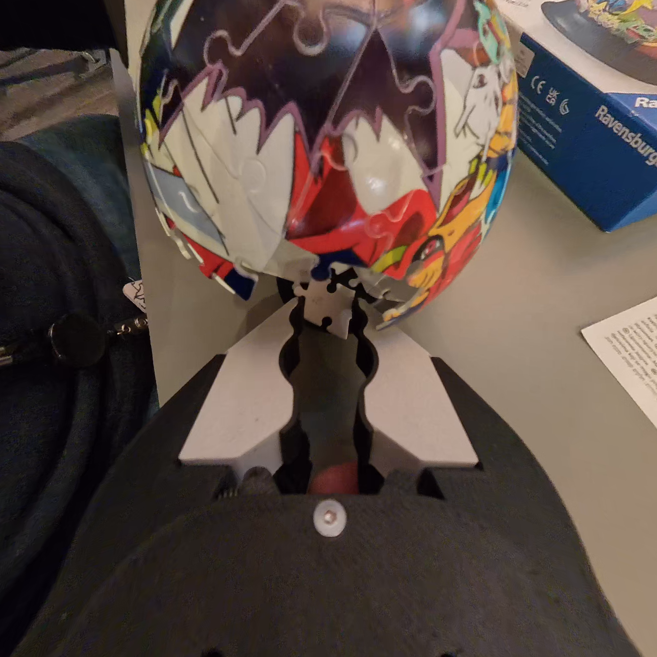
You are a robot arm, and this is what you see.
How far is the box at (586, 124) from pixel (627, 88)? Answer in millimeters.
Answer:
16 mm
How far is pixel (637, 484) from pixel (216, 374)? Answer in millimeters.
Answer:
180 mm
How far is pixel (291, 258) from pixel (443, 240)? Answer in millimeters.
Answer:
40 mm
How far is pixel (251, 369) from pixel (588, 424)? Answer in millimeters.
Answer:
156 mm
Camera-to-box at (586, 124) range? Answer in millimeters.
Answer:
140 mm
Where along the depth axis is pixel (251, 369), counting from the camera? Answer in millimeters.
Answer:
88 mm
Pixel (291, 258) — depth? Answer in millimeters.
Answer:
68 mm
